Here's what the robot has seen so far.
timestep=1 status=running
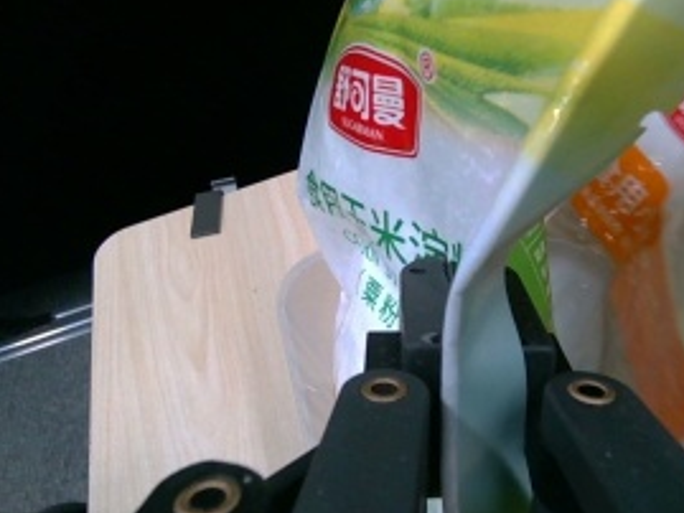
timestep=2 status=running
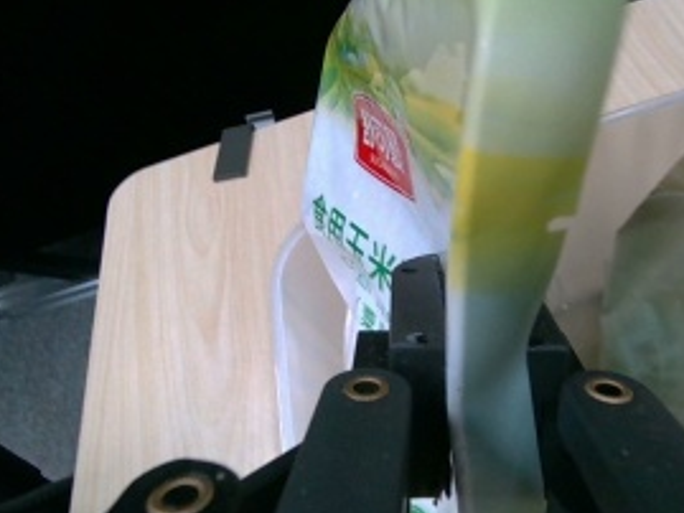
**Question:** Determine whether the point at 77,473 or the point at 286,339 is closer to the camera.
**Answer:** The point at 286,339.

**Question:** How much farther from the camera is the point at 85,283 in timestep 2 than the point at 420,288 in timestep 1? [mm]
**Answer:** 1172 mm.

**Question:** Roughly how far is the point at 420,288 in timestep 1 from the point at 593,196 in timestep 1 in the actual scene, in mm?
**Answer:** Around 160 mm.

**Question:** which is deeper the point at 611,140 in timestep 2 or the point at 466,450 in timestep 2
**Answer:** The point at 611,140 in timestep 2.

